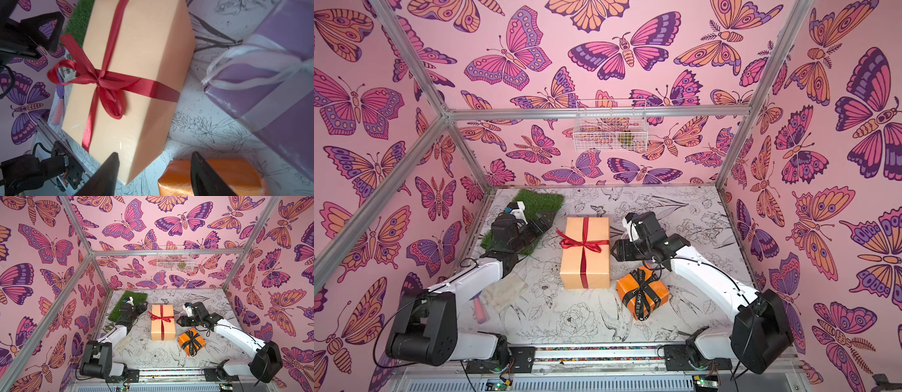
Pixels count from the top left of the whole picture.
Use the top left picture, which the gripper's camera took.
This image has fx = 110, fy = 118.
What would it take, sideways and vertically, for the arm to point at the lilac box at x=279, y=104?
right 13.6 cm / up 2.6 cm
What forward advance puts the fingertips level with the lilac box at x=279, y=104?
4.2 cm
